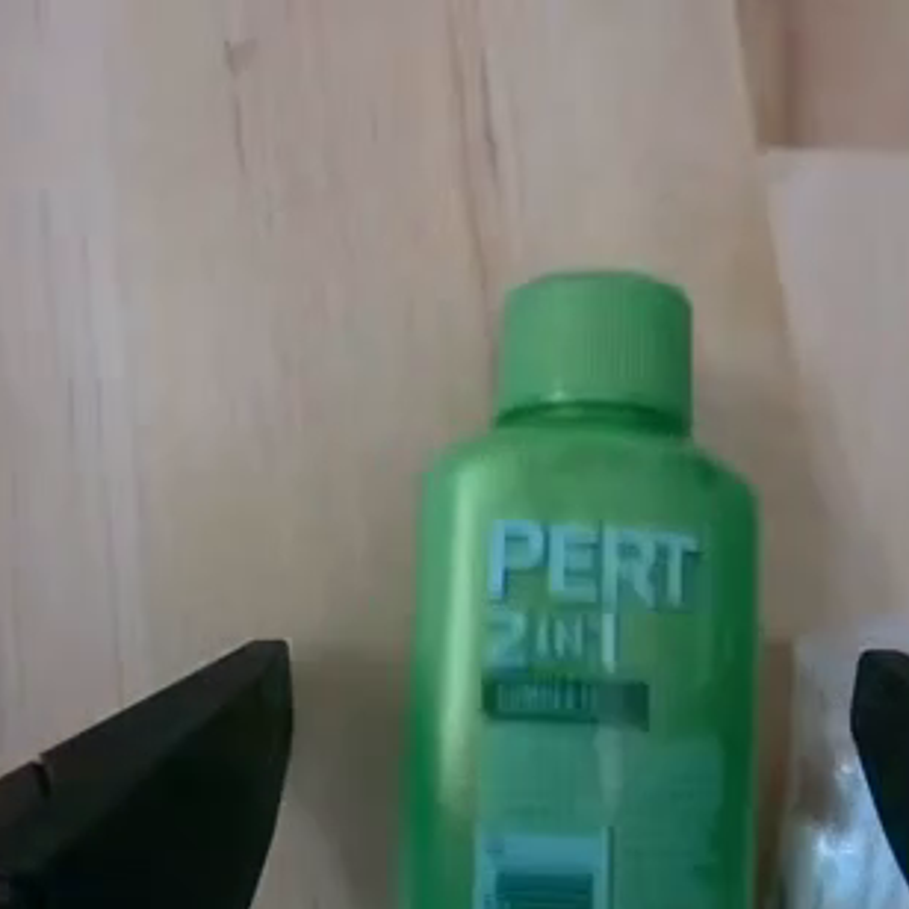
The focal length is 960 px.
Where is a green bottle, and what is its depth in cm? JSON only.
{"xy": [582, 668], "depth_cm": 9.3}
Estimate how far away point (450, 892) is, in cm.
9.0
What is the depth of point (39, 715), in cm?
10.3
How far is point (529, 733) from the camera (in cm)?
9.2
